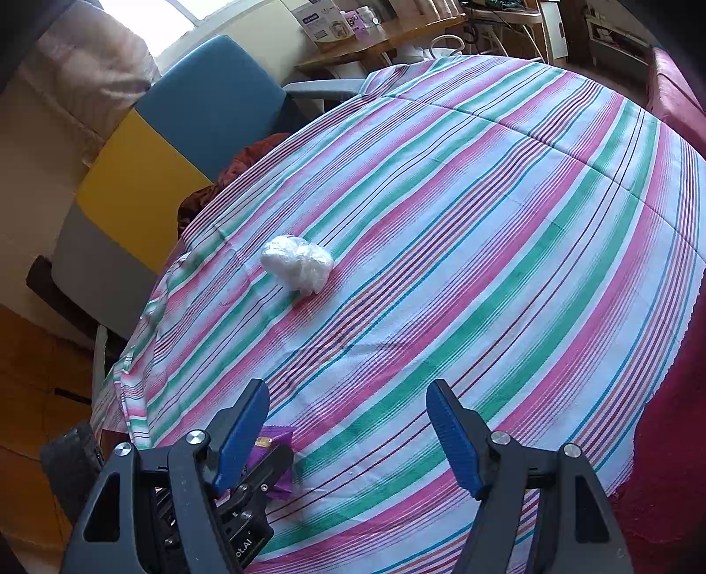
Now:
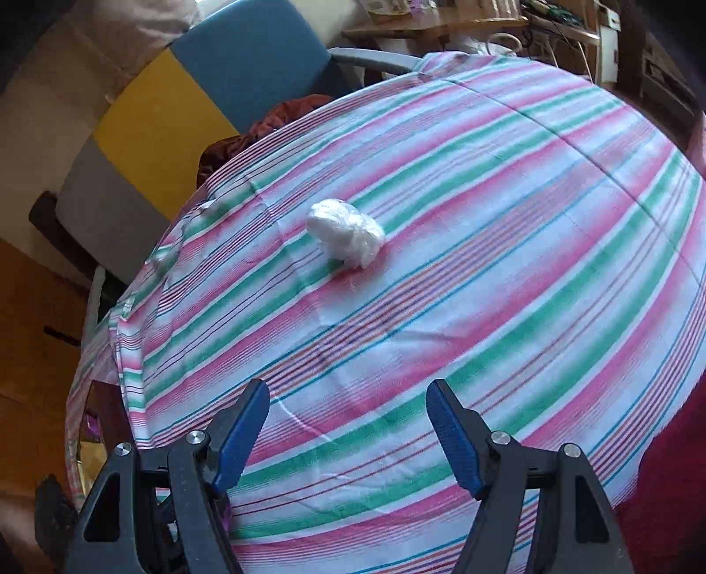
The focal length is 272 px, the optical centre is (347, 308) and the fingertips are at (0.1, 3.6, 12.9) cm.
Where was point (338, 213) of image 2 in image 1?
[286, 247]
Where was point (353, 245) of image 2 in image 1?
[302, 275]
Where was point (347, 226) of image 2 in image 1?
[295, 258]
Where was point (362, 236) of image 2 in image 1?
[309, 265]
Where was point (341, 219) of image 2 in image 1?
[290, 253]
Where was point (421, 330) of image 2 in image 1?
[373, 342]
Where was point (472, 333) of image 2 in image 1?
[421, 335]
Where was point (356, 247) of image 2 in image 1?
[305, 276]
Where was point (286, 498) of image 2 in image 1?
[273, 516]
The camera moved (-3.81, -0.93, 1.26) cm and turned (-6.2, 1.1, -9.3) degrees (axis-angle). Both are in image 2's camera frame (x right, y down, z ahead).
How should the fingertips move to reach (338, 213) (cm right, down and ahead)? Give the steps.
In image 1: (286, 247)
Lens distortion: small
Without the rotation = (286, 247) rotated by (6.2, -1.1, 9.3) degrees = (292, 205)
Shift in x = 292 - 338 = -46 px
Pixels from centre = 292 - 347 = -55 px
Depth = (focal length · move right - pixels from centre · move ahead) / shift = (272 · (-3.81) - (-55) · 1.26) / (-46) = (-1036.32 - (-69.3)) / (-46) = -967.02 / (-46) = 21.0 cm
Right of the camera ≈ -0.7 cm
Down from the camera ≈ -7.8 cm
From the fingertips = (right, down, depth) - fingertips = (-0.7, -7.8, 21.0) - (0.1, 3.6, 12.9) = (-0.8, -11.4, 8.1) cm
Is that point where the fingertips would close? no
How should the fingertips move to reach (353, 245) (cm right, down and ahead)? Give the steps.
In image 1: (302, 275)
Lens distortion: small
Without the rotation = (302, 275) rotated by (6.2, -1.1, 9.3) degrees = (304, 237)
Shift in x = 304 - 353 = -49 px
Pixels from centre = 304 - 347 = -43 px
Depth = (focal length · move right - pixels from centre · move ahead) / shift = (272 · (-3.81) - (-43) · 1.26) / (-49) = (-1036.32 - (-54.18)) / (-49) = -982.14 / (-49) = 20.0 cm
Right of the camera = (x - centre x) · depth / focal length = (353 - 347) · 20.0 / 272 = 0.4 cm
Down from the camera = (y - centre y) · depth / focal length = (245 - 308) · 20.0 / 272 = -4.6 cm
From the fingertips = (right, down, depth) - fingertips = (0.4, -4.6, 20.0) - (0.1, 3.6, 12.9) = (0.3, -8.2, 7.1) cm
Is that point where the fingertips would close? no
